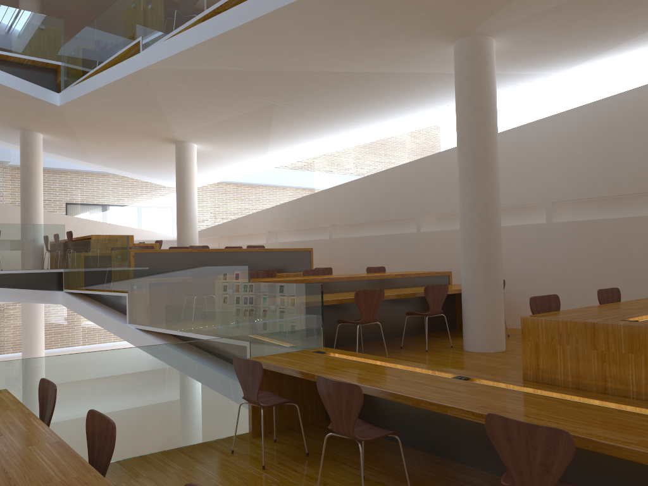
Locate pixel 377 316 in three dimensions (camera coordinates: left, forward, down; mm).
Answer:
(-640, 6718, 875)

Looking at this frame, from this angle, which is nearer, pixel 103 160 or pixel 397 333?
pixel 397 333

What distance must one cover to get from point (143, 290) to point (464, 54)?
4889mm

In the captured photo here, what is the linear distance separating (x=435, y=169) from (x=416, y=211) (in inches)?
28.8

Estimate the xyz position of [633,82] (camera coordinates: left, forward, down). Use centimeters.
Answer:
(-356, 646, -185)

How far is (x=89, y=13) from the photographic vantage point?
12.8 metres

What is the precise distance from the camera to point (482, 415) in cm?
267

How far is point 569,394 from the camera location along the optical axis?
2.99 metres

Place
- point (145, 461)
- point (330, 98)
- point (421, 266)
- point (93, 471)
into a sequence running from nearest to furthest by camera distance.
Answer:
point (93, 471)
point (145, 461)
point (330, 98)
point (421, 266)

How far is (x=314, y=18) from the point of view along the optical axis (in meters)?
5.46

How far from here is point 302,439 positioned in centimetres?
425

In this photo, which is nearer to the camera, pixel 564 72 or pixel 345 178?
pixel 564 72

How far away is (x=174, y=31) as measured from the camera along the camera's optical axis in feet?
22.3

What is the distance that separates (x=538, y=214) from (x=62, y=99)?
788 cm

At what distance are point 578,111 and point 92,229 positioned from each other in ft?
38.4

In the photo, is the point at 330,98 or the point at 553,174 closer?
the point at 553,174

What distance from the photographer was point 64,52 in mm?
9627

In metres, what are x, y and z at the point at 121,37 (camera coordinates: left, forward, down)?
(2.85, 7.92, -2.90)

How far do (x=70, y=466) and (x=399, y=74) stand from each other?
6258 millimetres

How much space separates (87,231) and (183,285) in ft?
28.6

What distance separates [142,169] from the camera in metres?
14.4

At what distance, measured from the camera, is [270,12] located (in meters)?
5.34

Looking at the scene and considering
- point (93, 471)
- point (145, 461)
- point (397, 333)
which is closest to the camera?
point (93, 471)
